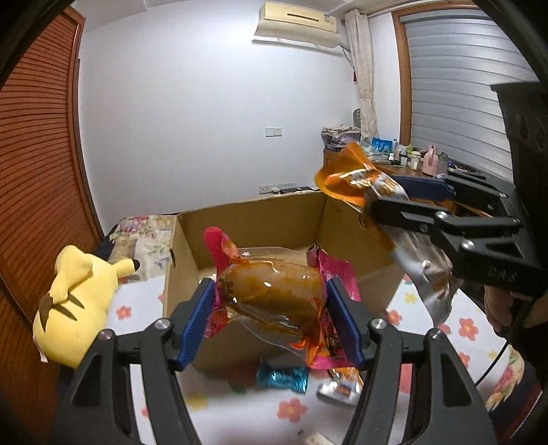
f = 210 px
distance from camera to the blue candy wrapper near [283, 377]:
0.207 metres.
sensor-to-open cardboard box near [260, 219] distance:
0.402 metres.
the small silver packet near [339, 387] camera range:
0.184 metres.
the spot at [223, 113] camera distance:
1.705 metres.
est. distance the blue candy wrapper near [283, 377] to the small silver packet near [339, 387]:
0.070 metres.
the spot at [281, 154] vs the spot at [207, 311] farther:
The spot at [281, 154].
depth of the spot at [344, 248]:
0.384 metres.
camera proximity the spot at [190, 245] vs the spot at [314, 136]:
The spot at [190, 245].
